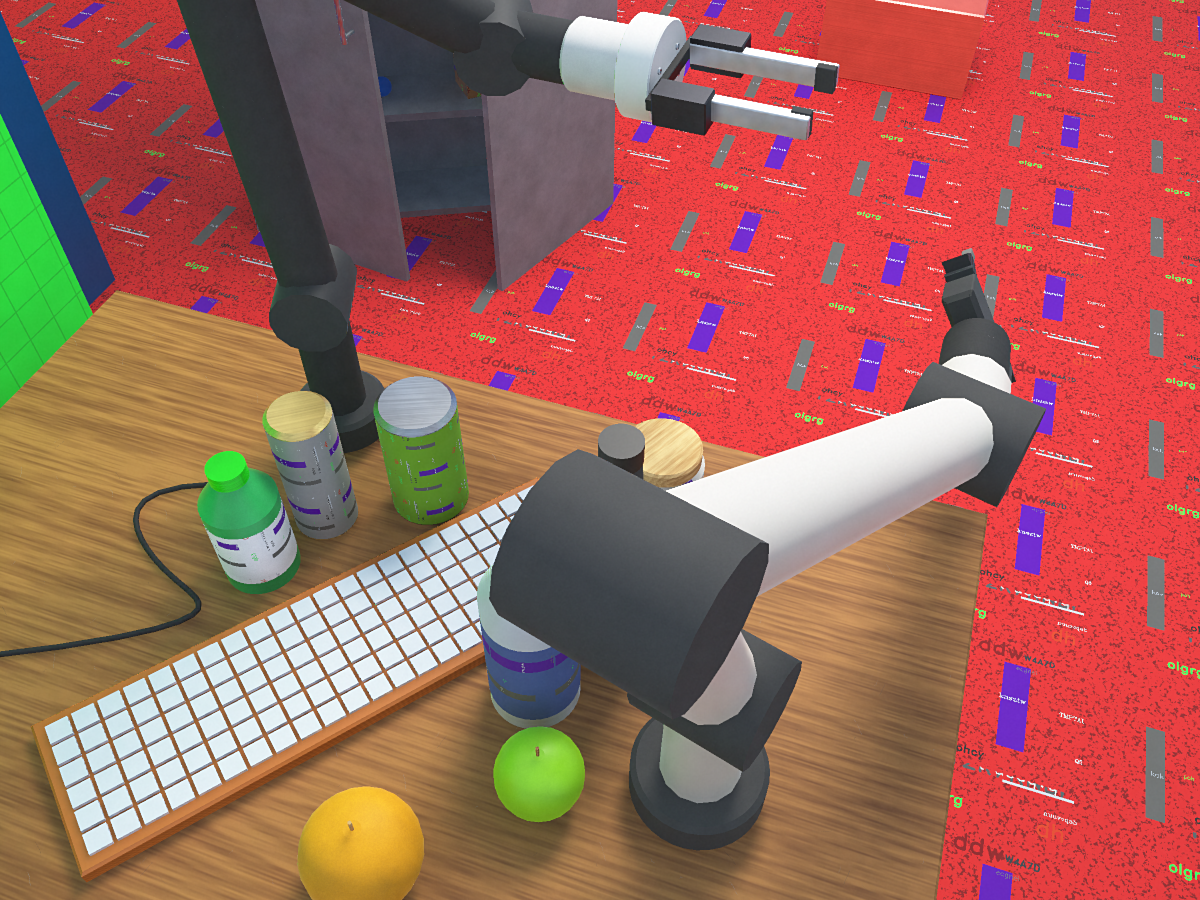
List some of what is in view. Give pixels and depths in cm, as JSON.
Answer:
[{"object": "bottle", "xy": [247, 525], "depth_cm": 81.1}]

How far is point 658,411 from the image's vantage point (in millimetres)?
2150

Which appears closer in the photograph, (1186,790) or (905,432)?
(905,432)

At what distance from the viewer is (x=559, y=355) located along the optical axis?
225.4cm

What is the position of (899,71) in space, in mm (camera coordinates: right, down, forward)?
(818, -1033, 2923)

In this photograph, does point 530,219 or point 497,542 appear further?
point 530,219

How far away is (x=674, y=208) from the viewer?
2594mm

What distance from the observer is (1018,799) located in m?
1.62

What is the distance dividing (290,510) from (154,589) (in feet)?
0.41

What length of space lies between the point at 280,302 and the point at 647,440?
12.21 inches

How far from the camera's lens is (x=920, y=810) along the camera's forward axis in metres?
0.76

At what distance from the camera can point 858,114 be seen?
2875 millimetres

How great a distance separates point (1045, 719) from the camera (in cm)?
171.2

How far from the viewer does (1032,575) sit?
1.90 m

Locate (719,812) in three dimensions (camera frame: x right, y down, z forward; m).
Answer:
(0.081, 0.244, 0.722)

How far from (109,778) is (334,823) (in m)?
0.19

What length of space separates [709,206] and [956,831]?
5.115ft

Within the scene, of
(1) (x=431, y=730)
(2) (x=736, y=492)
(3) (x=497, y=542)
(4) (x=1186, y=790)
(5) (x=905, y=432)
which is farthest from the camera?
(4) (x=1186, y=790)
